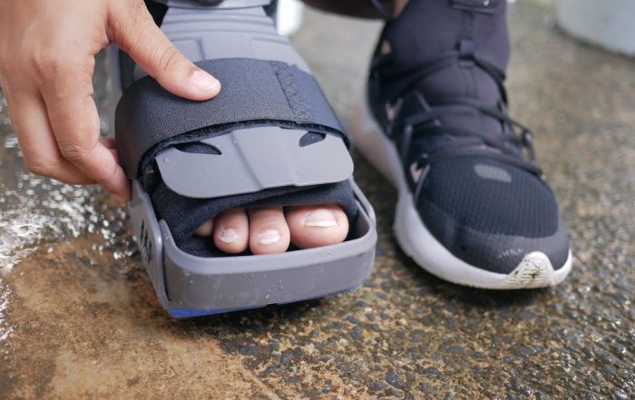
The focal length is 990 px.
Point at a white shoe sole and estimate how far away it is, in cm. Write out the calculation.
Location: (423, 236)
Edges: (352, 132), (517, 288)
Size in pixels = √((517 - 352)² + (288 - 132)²) = 227 px
Physical size ≈ 14.2 cm
Depth = focal length · physical size / size in pixels = 990 · 14.2 / 227 = 61.9 cm
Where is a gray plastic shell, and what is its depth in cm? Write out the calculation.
Location: (249, 269)
Edges: (144, 264), (371, 266)
Size in pixels = √((371 - 144)² + (266 - 264)²) = 227 px
Physical size ≈ 11.9 cm
Depth = focal length · physical size / size in pixels = 990 · 11.9 / 227 = 51.9 cm
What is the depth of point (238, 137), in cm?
53.3
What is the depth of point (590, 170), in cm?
78.0
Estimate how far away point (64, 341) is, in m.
0.530
